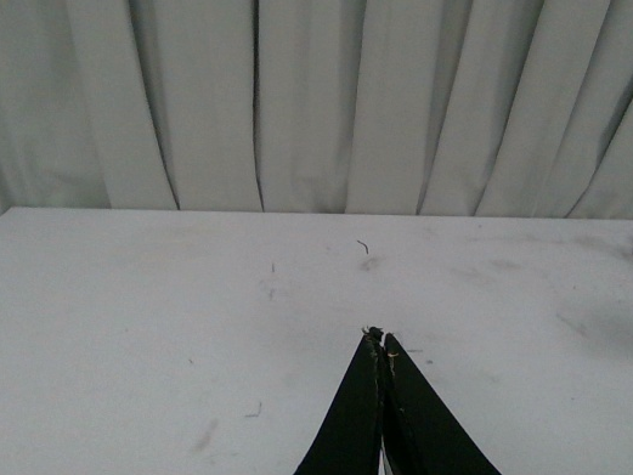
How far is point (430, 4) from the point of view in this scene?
0.517 meters

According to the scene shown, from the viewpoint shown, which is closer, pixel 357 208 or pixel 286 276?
pixel 286 276

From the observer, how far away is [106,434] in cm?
39.3

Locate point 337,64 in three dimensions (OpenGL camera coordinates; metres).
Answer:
(0.024, 0.202, -0.564)

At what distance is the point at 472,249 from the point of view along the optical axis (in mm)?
639

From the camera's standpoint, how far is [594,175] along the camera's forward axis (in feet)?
2.184

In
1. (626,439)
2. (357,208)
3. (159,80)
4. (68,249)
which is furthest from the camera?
(357,208)

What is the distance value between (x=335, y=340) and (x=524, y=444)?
0.629 feet

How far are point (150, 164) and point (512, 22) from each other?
1.565 feet

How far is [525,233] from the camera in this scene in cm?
67.9

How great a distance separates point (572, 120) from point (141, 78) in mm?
535

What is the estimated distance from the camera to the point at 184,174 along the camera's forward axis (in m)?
0.657

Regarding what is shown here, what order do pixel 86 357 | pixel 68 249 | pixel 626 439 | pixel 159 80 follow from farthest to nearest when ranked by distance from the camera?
pixel 68 249, pixel 159 80, pixel 86 357, pixel 626 439

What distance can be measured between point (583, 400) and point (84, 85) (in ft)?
2.039

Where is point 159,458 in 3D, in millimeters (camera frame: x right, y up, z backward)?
(-120, -170, -375)

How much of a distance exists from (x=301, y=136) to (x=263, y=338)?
0.882ft

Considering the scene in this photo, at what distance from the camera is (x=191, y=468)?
1.210 feet

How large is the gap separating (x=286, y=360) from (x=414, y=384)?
0.399 m

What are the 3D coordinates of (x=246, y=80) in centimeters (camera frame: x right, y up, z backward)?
(-8.3, 18.5, -56.9)

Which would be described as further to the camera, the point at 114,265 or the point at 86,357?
the point at 114,265

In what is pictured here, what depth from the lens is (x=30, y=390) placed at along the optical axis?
0.430 metres

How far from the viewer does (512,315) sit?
1.741 ft

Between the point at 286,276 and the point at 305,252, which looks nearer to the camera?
the point at 286,276
